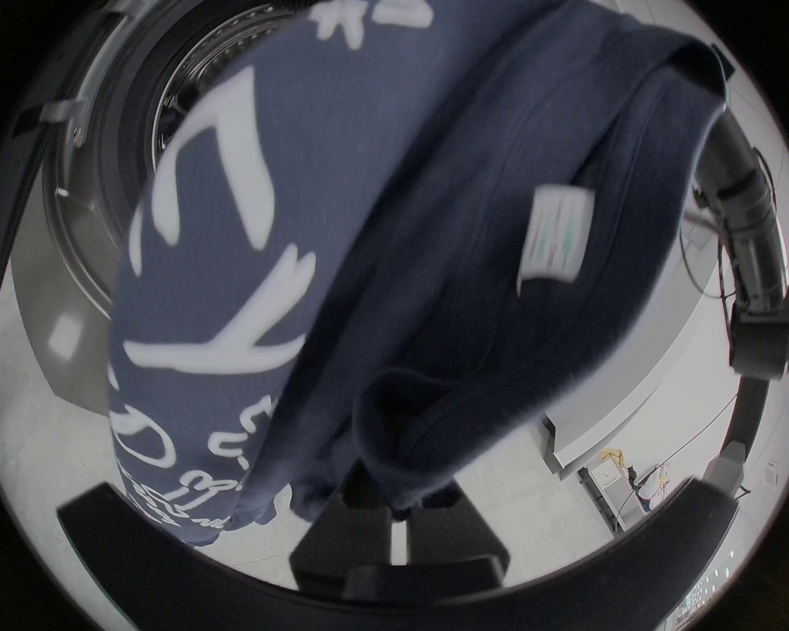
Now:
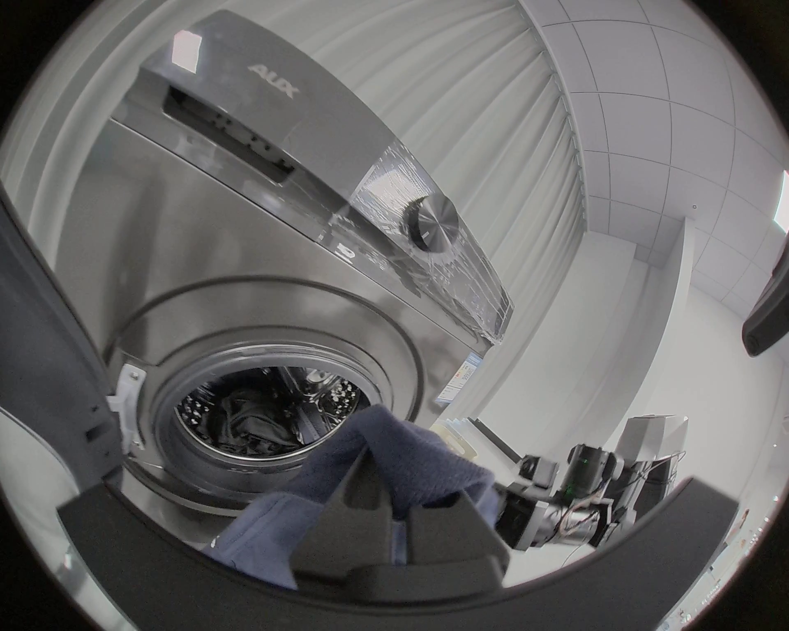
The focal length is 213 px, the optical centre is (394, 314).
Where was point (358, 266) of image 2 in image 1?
out of view
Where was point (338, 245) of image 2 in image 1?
out of view
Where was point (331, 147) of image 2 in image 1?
out of view
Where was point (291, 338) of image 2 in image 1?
out of view
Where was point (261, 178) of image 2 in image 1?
out of view
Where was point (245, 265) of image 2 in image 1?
out of view
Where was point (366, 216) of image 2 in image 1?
out of view
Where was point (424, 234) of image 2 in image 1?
out of view
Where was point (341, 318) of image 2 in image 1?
out of view
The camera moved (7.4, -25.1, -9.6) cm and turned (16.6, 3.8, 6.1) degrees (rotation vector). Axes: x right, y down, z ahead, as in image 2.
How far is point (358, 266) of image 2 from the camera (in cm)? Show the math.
Same point in image 1: out of view, so can't triangulate
Depth ≈ 18.4 cm
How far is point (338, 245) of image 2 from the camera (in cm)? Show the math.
Same point in image 1: out of view, so can't triangulate
Depth ≈ 16.6 cm
